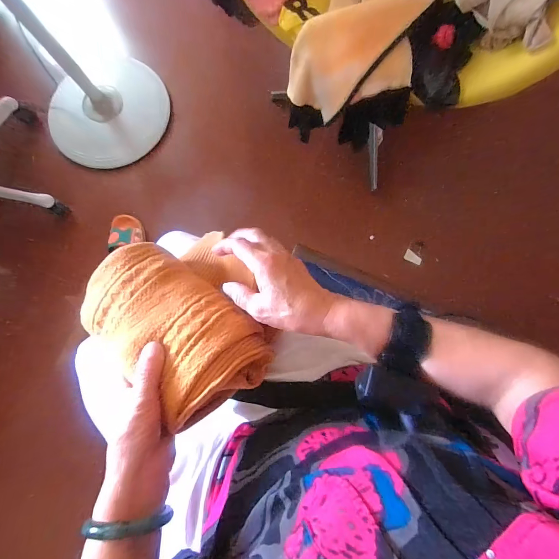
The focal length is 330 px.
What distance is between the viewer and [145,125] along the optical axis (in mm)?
1036

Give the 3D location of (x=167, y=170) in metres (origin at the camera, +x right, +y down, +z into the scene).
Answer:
(-0.360, -0.353, 1.074)

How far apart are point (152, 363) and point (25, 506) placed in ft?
4.500

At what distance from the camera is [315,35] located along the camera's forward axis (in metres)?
0.515

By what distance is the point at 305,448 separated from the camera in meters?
0.314

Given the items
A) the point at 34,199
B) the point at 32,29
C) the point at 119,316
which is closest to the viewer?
the point at 119,316

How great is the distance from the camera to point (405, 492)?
0.653ft

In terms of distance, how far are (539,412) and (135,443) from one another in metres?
0.315

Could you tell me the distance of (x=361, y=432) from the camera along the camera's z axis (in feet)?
1.041

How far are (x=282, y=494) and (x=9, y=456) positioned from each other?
4.640ft

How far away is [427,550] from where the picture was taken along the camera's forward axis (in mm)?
167

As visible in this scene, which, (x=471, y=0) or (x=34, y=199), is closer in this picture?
(x=471, y=0)

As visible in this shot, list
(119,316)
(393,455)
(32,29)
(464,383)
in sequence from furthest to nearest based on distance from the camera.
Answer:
(32,29), (119,316), (464,383), (393,455)

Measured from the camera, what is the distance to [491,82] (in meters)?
0.495

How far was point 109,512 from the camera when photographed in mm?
270

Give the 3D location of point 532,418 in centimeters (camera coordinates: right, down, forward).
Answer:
(17.9, 9.8, 22.8)

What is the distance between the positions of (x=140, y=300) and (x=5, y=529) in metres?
1.414

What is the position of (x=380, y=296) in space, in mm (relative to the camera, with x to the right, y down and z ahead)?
(164, 27, 526)

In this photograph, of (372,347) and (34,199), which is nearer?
(372,347)

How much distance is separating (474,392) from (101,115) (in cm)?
120.5

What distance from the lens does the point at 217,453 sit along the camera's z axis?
406 millimetres

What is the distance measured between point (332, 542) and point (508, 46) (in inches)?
27.02

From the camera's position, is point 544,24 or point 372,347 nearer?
point 372,347
